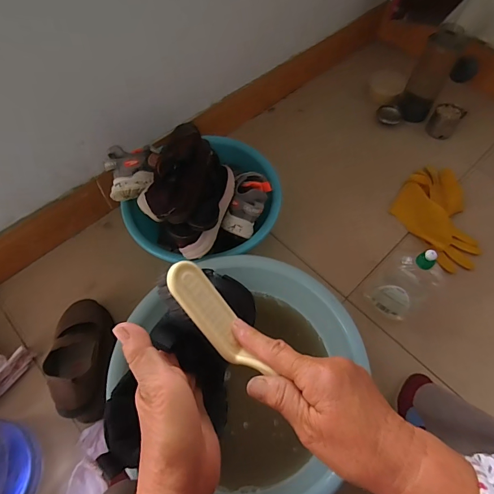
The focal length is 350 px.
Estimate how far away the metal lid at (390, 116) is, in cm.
116.1
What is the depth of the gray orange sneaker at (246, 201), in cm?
77.7
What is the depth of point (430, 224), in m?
0.948
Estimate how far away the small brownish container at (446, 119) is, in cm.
110.6
